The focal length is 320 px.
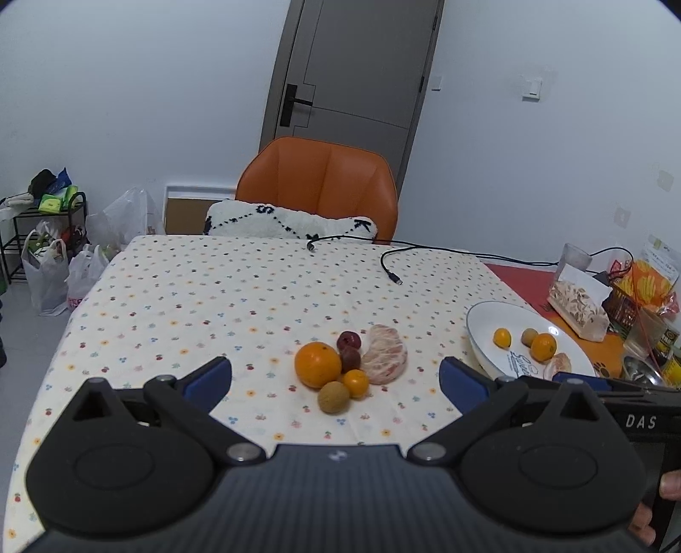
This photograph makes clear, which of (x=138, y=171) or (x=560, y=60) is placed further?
(x=138, y=171)

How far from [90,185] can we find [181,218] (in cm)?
63.3

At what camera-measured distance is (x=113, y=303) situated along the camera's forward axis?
0.30 metres

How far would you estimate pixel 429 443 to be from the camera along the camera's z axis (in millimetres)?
63

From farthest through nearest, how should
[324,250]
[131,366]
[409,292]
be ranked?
1. [324,250]
2. [409,292]
3. [131,366]

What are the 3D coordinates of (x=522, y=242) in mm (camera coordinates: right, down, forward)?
(713, -161, 1065)

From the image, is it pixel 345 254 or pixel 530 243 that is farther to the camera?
pixel 530 243

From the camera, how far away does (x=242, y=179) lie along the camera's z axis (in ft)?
2.82

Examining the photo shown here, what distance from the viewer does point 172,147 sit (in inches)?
54.99

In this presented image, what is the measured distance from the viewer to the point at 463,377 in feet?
0.38

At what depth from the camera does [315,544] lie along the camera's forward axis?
0.120ft

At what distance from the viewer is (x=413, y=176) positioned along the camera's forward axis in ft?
5.83

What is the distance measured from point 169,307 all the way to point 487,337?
0.40 meters

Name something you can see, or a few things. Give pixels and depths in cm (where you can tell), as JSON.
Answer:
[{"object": "pomelo segment", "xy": [558, 364], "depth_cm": 32.8}, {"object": "plate", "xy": [481, 335]}, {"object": "peeled pomelo wedge", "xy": [385, 354], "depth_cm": 31.5}]

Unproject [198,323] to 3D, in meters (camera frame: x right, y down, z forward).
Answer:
(-0.151, 0.042, 0.318)

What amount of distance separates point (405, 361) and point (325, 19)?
5.794 ft

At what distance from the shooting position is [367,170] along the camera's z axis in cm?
91.1

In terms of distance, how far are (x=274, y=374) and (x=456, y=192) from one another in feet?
4.65
